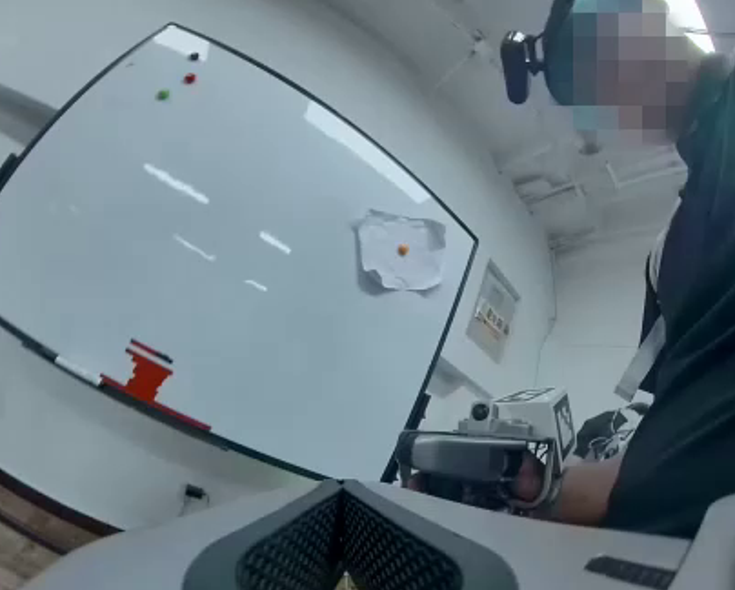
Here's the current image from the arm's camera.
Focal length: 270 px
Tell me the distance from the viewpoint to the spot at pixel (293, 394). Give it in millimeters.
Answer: 575 mm
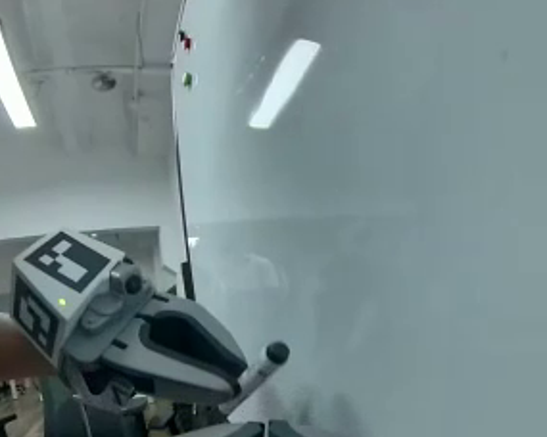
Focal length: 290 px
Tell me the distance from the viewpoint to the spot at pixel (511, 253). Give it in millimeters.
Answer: 76 mm
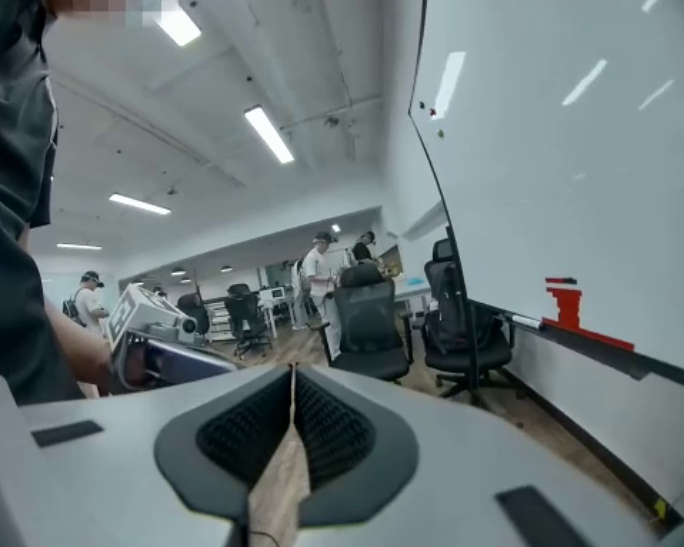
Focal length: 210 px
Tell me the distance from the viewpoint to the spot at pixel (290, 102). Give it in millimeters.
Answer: 2133 mm
